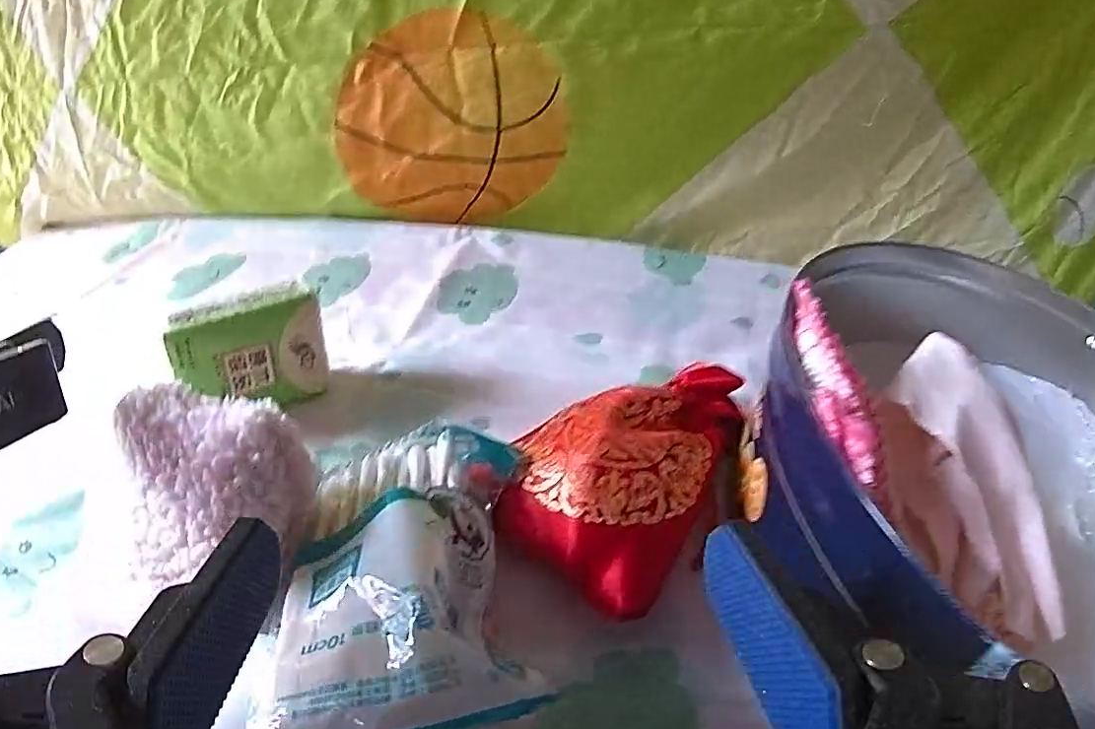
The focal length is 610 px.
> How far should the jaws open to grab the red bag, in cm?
6.1
